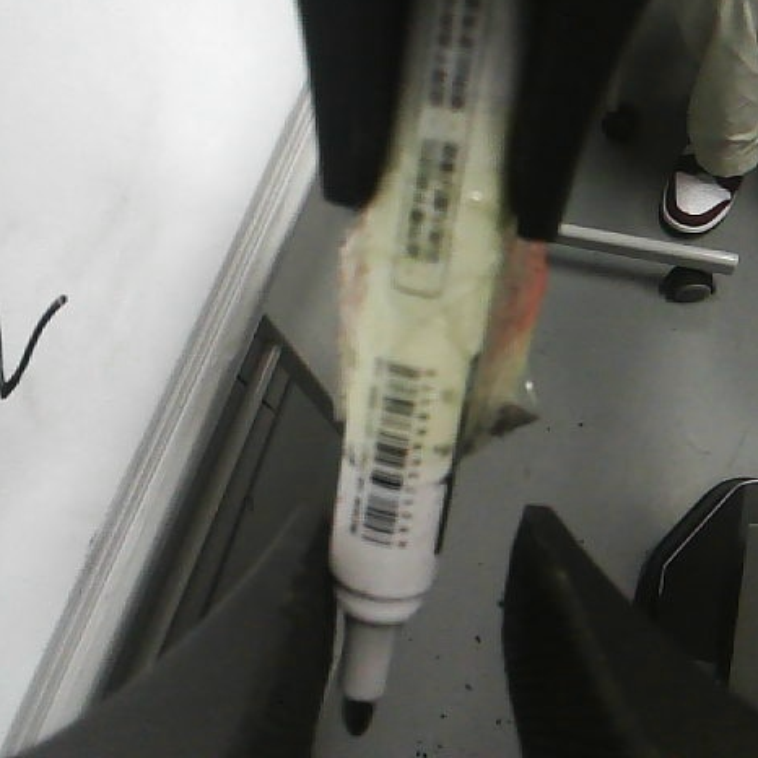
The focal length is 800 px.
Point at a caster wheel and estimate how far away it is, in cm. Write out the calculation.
Position in the image: (690, 280)
Endpoints: (659, 285), (714, 285)
Size in pixels = 714 − 659 = 55 px
Physical size ≈ 7.6 cm
Depth = focal length × physical size ÷ size in pixels = 800 × 7.6 ÷ 55 = 110.5 cm
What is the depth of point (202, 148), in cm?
28.7
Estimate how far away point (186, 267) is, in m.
0.281
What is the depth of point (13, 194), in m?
0.241
